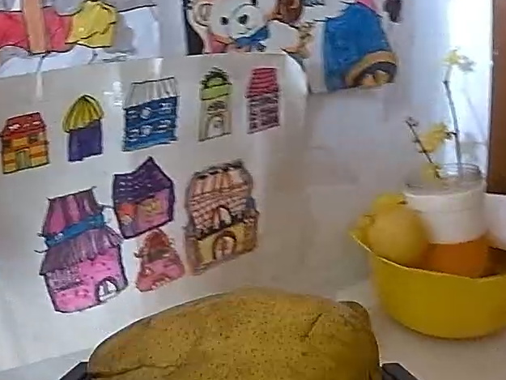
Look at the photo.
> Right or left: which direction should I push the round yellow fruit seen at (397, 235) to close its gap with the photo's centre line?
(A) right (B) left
(B)
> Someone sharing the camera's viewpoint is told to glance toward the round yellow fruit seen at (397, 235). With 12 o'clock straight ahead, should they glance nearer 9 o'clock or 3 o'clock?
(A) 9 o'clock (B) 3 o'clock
(B)
